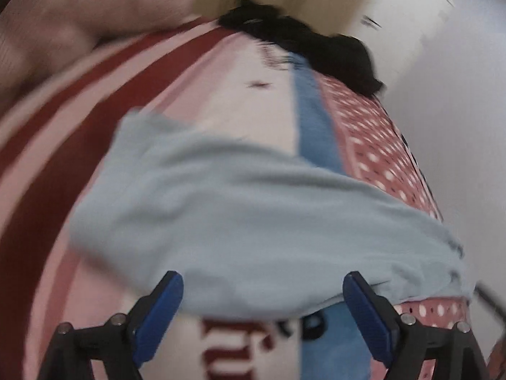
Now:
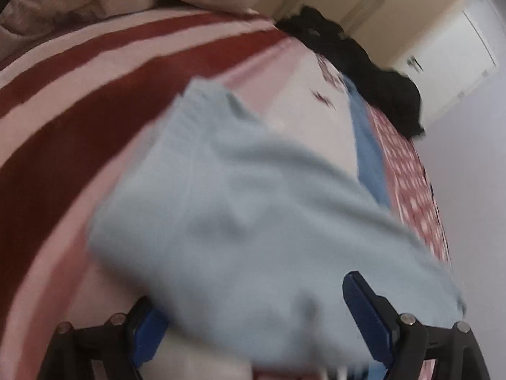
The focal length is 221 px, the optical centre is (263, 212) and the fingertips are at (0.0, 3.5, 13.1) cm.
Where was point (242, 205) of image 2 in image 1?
[170, 196]
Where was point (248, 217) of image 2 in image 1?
[175, 204]
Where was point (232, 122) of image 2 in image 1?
[160, 138]
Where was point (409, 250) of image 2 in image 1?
[368, 202]
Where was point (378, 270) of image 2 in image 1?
[325, 226]
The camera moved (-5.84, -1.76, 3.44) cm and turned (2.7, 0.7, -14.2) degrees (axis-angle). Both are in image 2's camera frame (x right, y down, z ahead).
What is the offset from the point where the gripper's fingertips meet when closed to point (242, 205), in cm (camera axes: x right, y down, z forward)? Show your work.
In image 1: (170, 196)
Lens distortion: too large to triangulate
Depth ~ 13.7 cm
Right of the camera = (x - centre x) * depth / focal length = (242 - 263) * 13.7 / 221 = -1.3 cm
Down from the camera = (y - centre y) * depth / focal length = (205 - 212) * 13.7 / 221 = -0.4 cm
From the fingertips = (right, down, depth) - fingertips = (-1.3, -0.4, 13.7) - (0.0, 3.5, 13.1) = (-1.3, -3.9, 0.6) cm
Between the fingers? no
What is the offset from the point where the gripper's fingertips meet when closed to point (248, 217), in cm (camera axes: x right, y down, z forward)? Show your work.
In image 1: (175, 204)
Lens distortion: small
With the camera's turn undone = (175, 204) rotated by (-2.7, -0.7, 14.2) degrees = (176, 193)
Disparity in x = 176 - 248 = -72 px
Pixels from centre = 176 - 263 = -87 px
Depth = (focal length * move right - pixels from centre * move ahead) / disparity = (221 * (-5.84) - (-87) * 3.44) / (-72) = (-1290.64 - (-299.28)) / (-72) = -991.36 / (-72) = 13.8 cm
Right of the camera = (x - centre x) * depth / focal length = (248 - 263) * 13.8 / 221 = -0.9 cm
Down from the camera = (y - centre y) * depth / focal length = (217 - 212) * 13.8 / 221 = 0.3 cm
From the fingertips = (right, down, depth) - fingertips = (-0.9, 0.3, 13.8) - (0.0, 3.5, 13.1) = (-0.9, -3.2, 0.7) cm
Between the fingers? no
